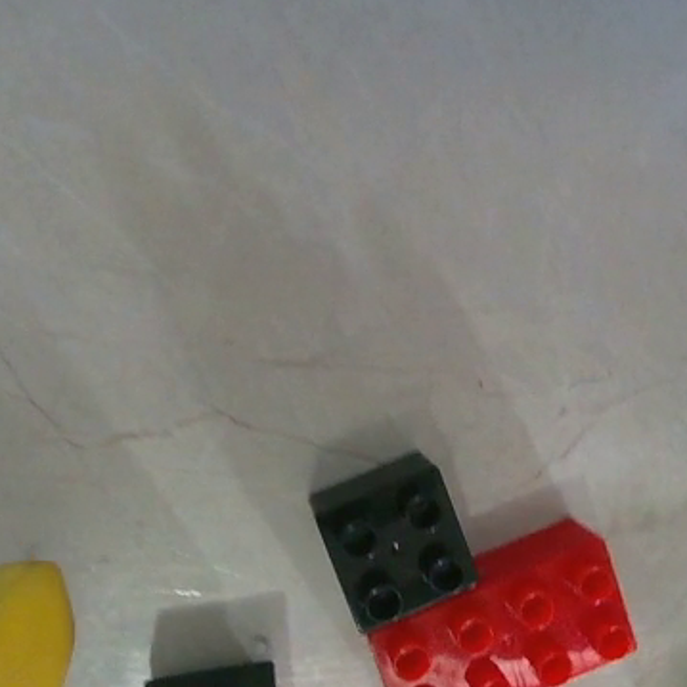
Query: Versus the black square lego at (387, 525), is the red lego at (540, 620) further right or further left in the image?
Result: right
Query: Would a 5 inches forward shift leave the gripper's fingertips short of the black square lego at (387, 525)?
Result: No.
Query: Does 1 inch of forward motion undershoot the red lego at (540, 620), in terms of where the gripper's fingertips end up?
Result: Yes.
